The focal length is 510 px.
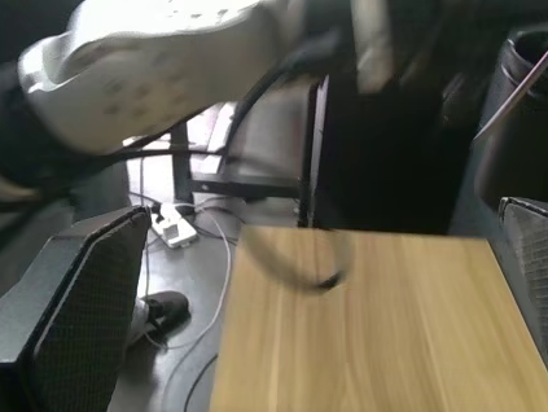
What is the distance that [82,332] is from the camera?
74 millimetres

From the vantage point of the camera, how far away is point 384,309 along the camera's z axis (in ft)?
1.731

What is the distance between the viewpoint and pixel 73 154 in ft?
0.801

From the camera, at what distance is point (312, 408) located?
432 mm

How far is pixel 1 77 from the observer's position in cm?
23.2

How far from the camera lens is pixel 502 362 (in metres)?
0.474

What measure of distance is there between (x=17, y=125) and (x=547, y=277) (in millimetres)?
221

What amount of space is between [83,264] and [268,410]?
1.268 feet

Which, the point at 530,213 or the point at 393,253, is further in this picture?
the point at 393,253

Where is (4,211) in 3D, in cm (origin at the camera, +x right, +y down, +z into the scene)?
(-14.1, 0.3, 26.8)

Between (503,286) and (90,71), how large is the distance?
49.7 cm

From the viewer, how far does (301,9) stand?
0.210 meters

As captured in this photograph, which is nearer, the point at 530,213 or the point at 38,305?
the point at 38,305

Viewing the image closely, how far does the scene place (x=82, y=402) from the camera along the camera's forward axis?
7.4cm

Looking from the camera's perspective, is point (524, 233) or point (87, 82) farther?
point (87, 82)

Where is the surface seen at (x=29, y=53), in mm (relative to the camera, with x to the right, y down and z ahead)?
(-111, -69, 228)

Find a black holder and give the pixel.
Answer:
(547, 125)

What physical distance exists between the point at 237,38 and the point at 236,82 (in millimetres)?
22
